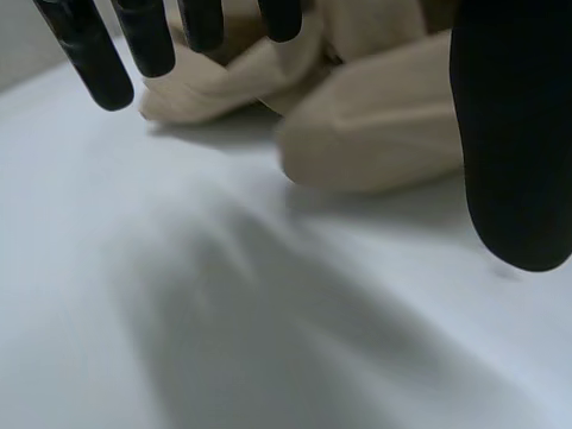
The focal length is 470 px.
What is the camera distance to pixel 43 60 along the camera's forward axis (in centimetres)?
64.8

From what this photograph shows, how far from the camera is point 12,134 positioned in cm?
47.3

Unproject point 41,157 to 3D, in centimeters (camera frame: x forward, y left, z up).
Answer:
(40.0, 21.2, 4.9)

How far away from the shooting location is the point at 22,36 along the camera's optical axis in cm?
62.2

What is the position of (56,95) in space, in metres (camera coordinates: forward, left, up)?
(0.540, 0.270, 0.140)

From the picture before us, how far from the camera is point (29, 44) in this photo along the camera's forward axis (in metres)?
0.632

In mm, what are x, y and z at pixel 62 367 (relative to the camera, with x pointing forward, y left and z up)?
(200, 95, -65)

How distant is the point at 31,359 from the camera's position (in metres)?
0.210

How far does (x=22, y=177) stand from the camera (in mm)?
375

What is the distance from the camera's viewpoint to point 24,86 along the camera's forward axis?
631 mm

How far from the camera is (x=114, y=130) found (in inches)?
15.57

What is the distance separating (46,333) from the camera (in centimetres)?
21.9
